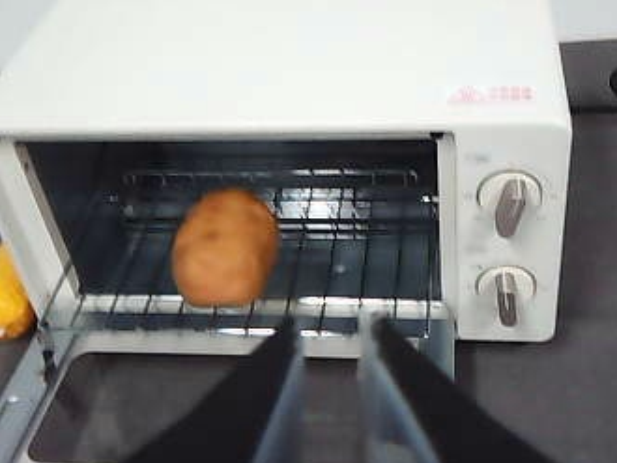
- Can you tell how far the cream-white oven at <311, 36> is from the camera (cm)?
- 55.0 centimetres
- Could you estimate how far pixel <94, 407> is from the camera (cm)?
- 59.9 centimetres
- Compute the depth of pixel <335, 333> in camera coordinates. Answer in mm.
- 585 millimetres
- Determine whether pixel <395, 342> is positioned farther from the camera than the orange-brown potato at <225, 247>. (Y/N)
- N
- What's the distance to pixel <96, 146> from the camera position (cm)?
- 64.3 centimetres
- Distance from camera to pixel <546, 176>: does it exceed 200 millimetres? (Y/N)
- Y
